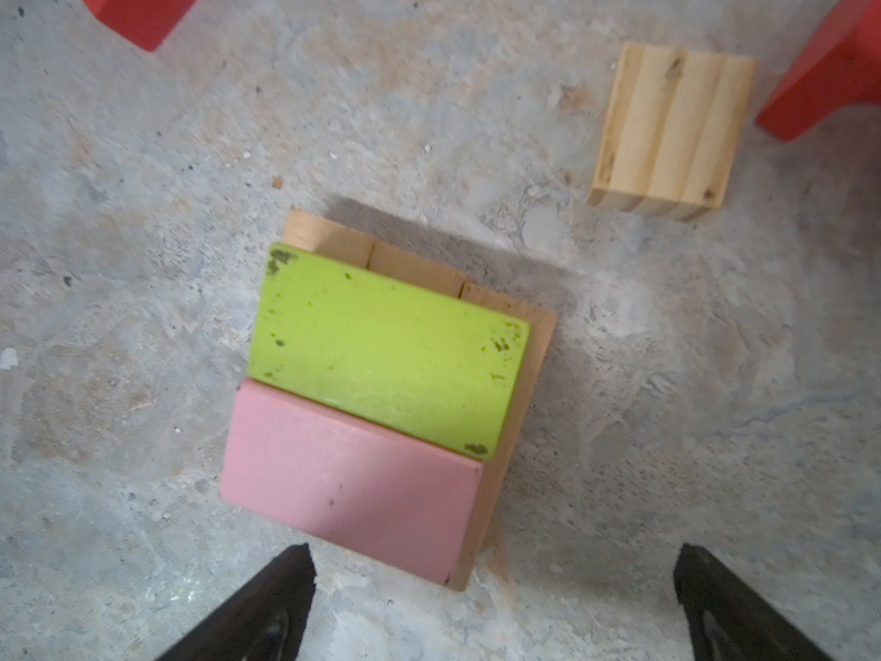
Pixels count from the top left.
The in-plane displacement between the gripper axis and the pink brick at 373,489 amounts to 2.6 centimeters to the left and 2.4 centimeters up.
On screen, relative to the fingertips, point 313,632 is lower.
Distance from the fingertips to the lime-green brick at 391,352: 5.7 centimeters.
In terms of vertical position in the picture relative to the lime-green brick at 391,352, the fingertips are further down.
